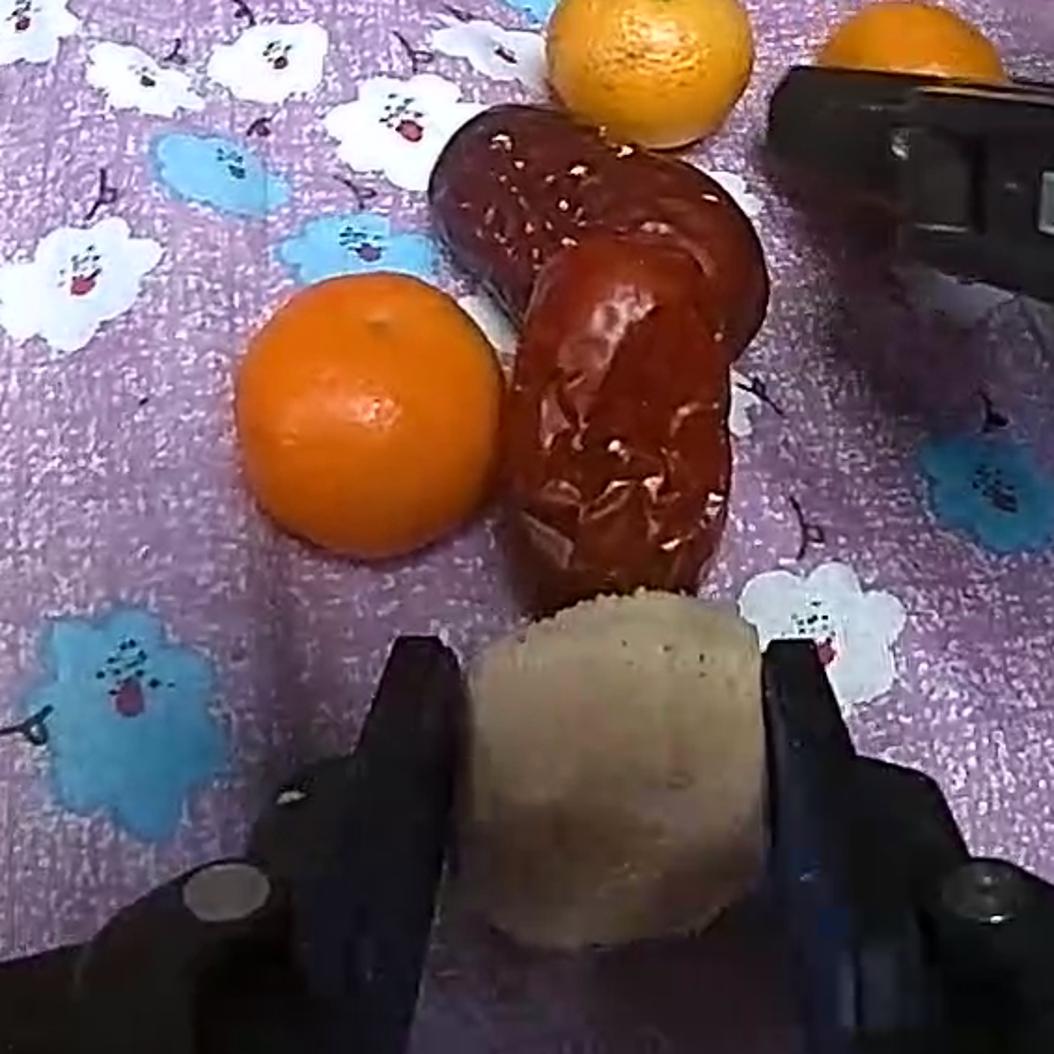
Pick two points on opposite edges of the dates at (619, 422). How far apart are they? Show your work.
Physical size ≈ 2.5 cm
Opposite edges: (502, 422), (728, 422)
Size in pixels = 728 − 502 = 226 px
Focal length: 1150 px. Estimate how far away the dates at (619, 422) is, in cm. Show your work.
Distance from the camera = focal length × physical size / size in pixels = 1150 × 2.5 / 226 = 12.7 cm
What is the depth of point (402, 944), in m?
0.083
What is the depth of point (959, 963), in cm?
7.2
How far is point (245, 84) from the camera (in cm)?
18.4
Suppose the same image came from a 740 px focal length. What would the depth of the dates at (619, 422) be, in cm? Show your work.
Distance from the camera = focal length × physical size / size in pixels = 740 × 2.5 / 226 = 8.2 cm
